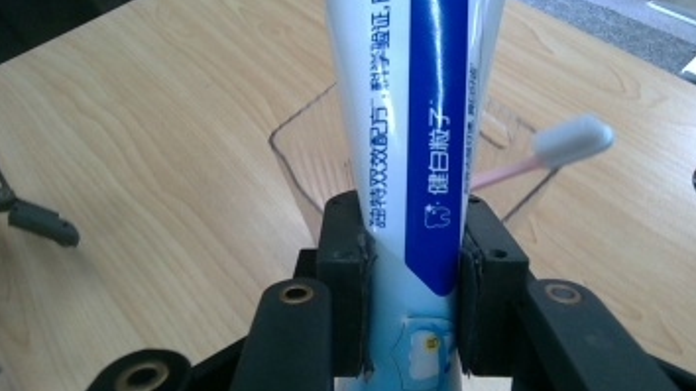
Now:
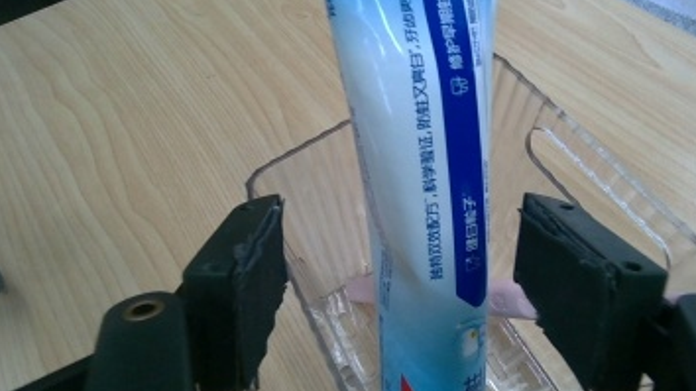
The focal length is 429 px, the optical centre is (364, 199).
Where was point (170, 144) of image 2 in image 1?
[184, 139]
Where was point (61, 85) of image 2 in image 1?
[83, 101]
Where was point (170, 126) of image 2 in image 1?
[181, 126]
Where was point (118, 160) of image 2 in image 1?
[144, 155]
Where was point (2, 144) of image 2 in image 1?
[43, 152]
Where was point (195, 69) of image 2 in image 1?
[194, 80]
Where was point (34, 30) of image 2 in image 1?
[48, 58]
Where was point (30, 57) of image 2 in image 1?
[50, 81]
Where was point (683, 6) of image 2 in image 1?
out of view
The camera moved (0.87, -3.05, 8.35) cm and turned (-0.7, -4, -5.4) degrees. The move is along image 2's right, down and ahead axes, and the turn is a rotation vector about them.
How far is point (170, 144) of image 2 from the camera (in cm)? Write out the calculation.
In image 1: (184, 139)
Lens distortion: small
With the camera's turn undone = (184, 139) rotated by (0.7, 4, 5.4) degrees = (224, 120)
Shift in x = 224 - 170 = 54 px
Pixels from centre = 224 - 364 = -140 px
Depth = (focal length * move right - pixels from centre * move ahead) / shift = (429 * 0.87 - (-140) * 8.35) / 54 = (373.23 - (-1169)) / 54 = 1542.23 / 54 = 28.6 cm
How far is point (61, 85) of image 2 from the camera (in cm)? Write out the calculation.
In image 1: (83, 101)
Lens distortion: small
With the camera's turn undone = (83, 101) rotated by (0.7, 4, 5.4) degrees = (133, 76)
Shift in x = 133 - 61 = 72 px
Pixels from centre = 133 - 364 = -231 px
Depth = (focal length * move right - pixels from centre * move ahead) / shift = (429 * 0.87 - (-231) * 8.35) / 72 = (373.23 - (-1928.85)) / 72 = 2302.08 / 72 = 32.0 cm
